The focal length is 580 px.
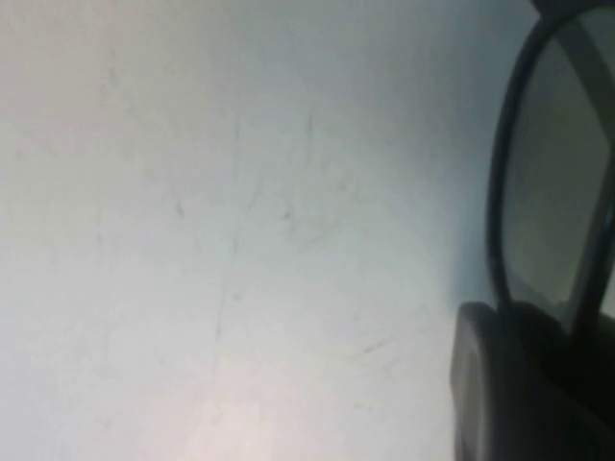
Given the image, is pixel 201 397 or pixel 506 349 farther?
pixel 201 397

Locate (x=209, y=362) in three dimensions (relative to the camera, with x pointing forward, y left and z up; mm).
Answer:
(158, 26, -32)

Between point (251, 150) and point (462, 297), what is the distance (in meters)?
0.066

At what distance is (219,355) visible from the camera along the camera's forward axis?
0.516 feet

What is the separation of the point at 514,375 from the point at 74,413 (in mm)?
126

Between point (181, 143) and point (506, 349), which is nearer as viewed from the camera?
point (506, 349)

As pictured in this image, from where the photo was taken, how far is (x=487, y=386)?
81 mm

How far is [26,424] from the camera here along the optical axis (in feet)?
0.539

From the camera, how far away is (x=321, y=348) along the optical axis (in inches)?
6.16

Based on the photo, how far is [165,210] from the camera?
14.4cm

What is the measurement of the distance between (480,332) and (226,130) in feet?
0.245

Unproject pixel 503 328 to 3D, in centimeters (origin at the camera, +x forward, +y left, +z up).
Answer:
(10.1, -3.4, -1.5)

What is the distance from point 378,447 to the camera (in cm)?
16.6

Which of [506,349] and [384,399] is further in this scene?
[384,399]

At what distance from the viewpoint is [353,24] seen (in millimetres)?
130

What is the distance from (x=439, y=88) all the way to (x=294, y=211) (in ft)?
0.146

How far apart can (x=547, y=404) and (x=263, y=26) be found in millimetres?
97

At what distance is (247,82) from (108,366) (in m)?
0.085

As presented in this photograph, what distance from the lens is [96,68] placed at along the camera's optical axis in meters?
0.134

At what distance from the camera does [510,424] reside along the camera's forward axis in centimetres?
6.8

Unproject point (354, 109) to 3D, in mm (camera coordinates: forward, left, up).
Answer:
(136, -11, 31)
